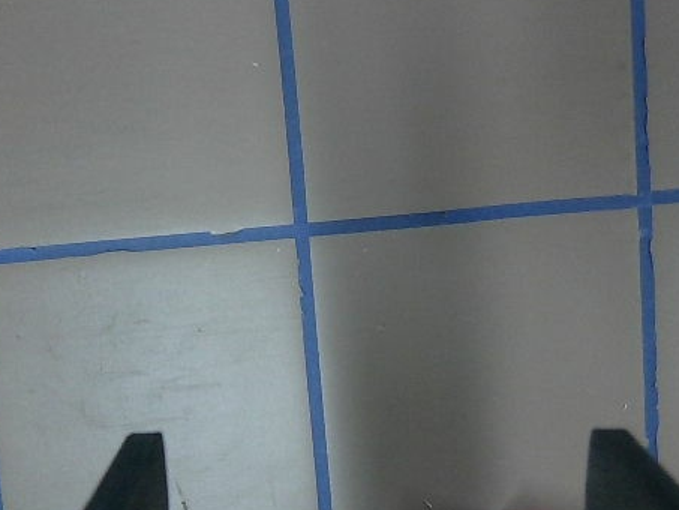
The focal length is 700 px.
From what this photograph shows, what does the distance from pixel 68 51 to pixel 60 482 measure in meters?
0.302

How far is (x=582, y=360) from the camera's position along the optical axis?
49.7 cm

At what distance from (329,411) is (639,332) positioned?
226mm

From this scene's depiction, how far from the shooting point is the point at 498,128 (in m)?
0.483

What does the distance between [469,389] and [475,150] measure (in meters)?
0.167

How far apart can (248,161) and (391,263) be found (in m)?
0.121

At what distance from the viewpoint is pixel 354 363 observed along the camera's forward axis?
0.494 m

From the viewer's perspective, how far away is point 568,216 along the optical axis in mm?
489

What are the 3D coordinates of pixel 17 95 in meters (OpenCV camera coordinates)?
(-0.219, -0.108, 0.474)

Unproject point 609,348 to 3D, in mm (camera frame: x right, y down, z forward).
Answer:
(190, 66, 497)

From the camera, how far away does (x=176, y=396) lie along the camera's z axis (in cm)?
49.3

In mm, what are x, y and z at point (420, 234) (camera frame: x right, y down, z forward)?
(56, -14, 488)

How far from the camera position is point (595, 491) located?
14.0 centimetres

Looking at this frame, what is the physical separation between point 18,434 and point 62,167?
0.193 meters

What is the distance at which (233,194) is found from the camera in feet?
1.584

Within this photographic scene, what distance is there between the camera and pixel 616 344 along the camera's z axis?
49.7cm

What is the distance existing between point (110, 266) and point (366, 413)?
0.681 ft

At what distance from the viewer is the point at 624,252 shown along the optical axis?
19.37 inches
